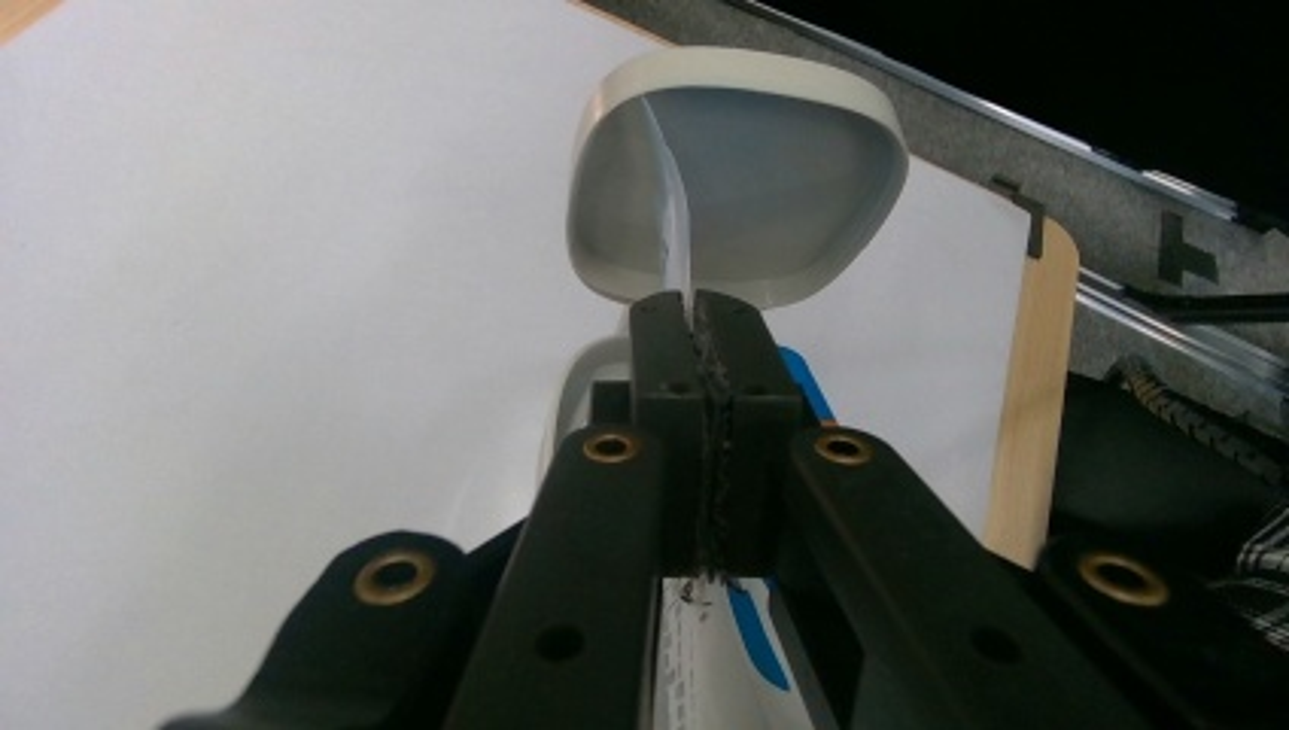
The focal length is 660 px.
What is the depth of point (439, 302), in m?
0.295
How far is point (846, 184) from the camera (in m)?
0.151
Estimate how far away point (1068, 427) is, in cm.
34.7
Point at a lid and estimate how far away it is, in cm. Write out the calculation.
Pixel: (740, 162)
Opposite edges: (577, 170), (902, 184)
Apparent size = √((902 − 577)² + (184 − 170)²) = 325 px
Real size ≈ 7.1 cm
Depth = focal length × real size ÷ apparent size = 660 × 7.1 ÷ 325 = 14.4 cm
